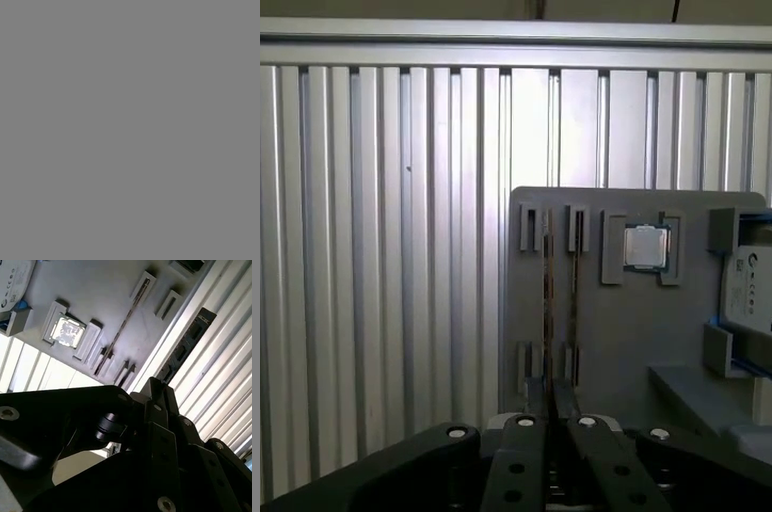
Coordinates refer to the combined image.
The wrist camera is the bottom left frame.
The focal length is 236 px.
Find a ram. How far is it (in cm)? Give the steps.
Pixel: (190, 341)
Edge pixels: (163, 380), (209, 311)
Size in the image = √((209 - 163)² + (380 - 311)²) = 83 px
Real size ≈ 5.0 cm
Distance = focal length · real size / size in the image = 236 · 5.0 / 83 = 14.2 cm
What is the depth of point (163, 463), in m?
0.078
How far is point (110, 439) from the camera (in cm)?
10.9
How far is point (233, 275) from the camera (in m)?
0.283
